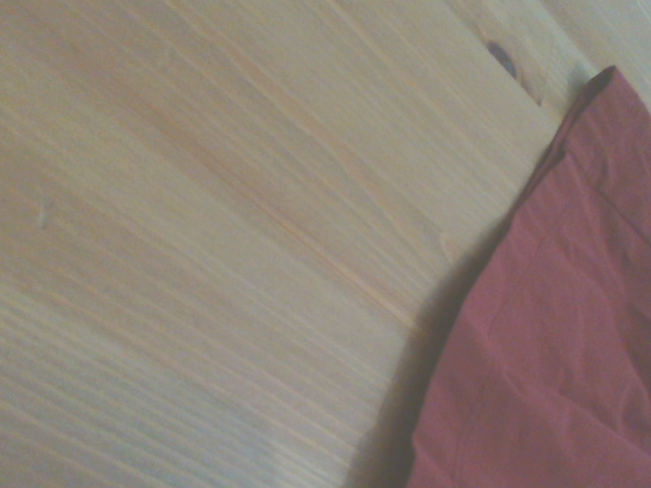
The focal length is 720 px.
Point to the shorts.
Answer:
(586,358)

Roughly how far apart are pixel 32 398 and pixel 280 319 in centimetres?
6.5

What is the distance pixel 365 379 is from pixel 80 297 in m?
0.08

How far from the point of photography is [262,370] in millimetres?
184

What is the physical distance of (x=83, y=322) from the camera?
15.8cm

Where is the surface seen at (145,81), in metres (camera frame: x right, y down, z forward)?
(-0.045, -0.040, 0.182)

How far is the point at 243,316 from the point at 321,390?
31 mm

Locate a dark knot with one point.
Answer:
[503, 60]

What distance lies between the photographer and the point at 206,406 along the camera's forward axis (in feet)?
0.56

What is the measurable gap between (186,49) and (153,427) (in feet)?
0.32

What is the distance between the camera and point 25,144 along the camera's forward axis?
0.16m

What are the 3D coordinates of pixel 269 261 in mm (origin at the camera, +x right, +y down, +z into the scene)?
(-15, 5, 195)

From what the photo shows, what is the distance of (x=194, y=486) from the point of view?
165mm

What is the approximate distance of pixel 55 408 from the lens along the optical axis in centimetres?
15.0

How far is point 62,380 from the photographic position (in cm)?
15.2

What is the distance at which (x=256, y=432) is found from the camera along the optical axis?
7.04 inches
